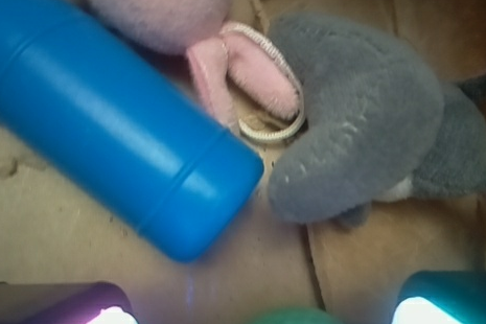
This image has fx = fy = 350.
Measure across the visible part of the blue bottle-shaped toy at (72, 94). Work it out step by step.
Physical span: about 3.0 cm
Opposite edges: (31, 147), (117, 40)
Span in the image = sqrt((117 - 31)^2 + (147 - 40)^2) = 137 px
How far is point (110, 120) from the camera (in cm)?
6.9
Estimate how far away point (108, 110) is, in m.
0.07
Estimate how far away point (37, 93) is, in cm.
6.8
